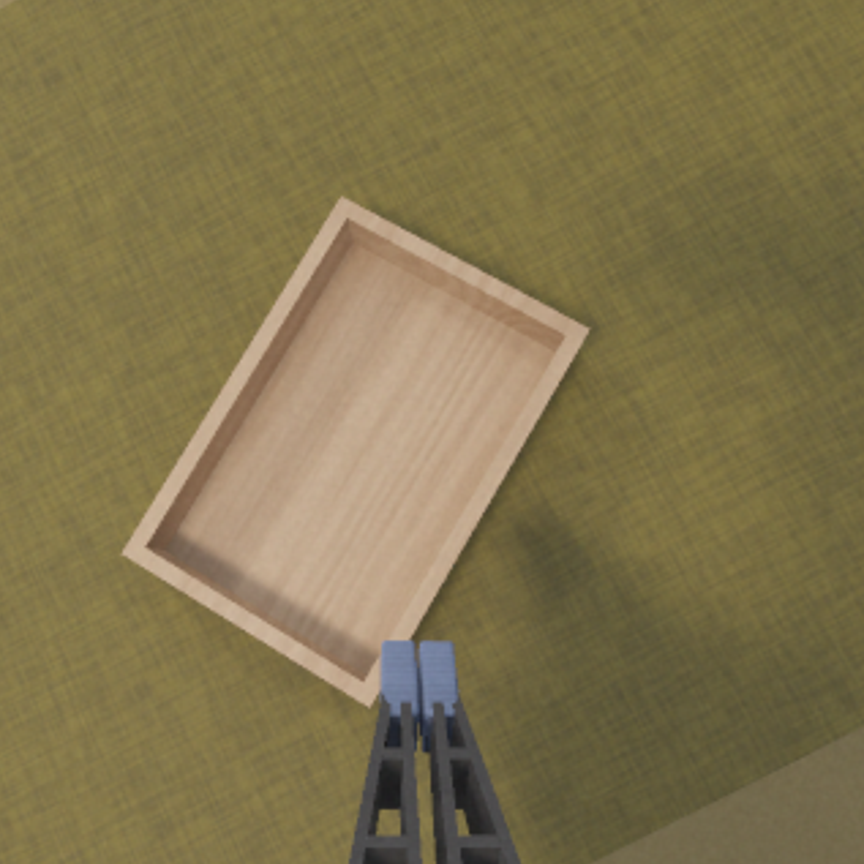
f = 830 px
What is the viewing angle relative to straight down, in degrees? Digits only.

11

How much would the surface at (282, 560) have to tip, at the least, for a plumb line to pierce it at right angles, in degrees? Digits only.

0

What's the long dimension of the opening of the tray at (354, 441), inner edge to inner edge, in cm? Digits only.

11

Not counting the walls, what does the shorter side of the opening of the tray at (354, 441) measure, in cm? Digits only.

7

